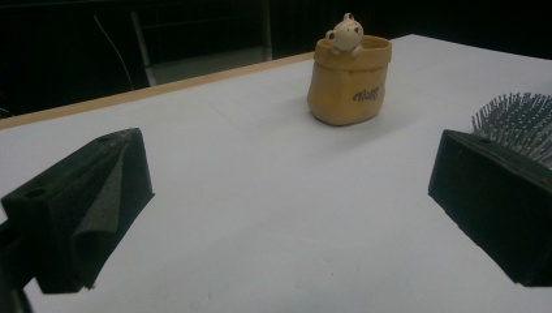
**What distance separates the spot at [440, 132] from the camera? Answer in a sentence.**
It's 28.3 cm away.

**What's the distance from my viewpoint to the spot at [152, 56]? Tell me briefly.**
Somewhere near 153.5 cm.

**Compare the depth of the spot at [205, 104] and the spot at [232, 201]; which is closer to the camera? Answer in a sentence.**
The spot at [232, 201] is nearer.

**Depth estimate for the spot at [35, 174], please. Tell me briefly.**
Maybe 24.6 cm.

**distance from the spot at [440, 132] to the spot at [35, 174]? Answer in a sentence.**
It comes to 38.3 cm.

**How far is the spot at [362, 85] from me, looking through this camera? Tell me briefly.**
Estimated at 27.6 cm.

**Guess how far the spot at [452, 20] is from the lens. Tell me briefly.**
112.7 cm, roughly.

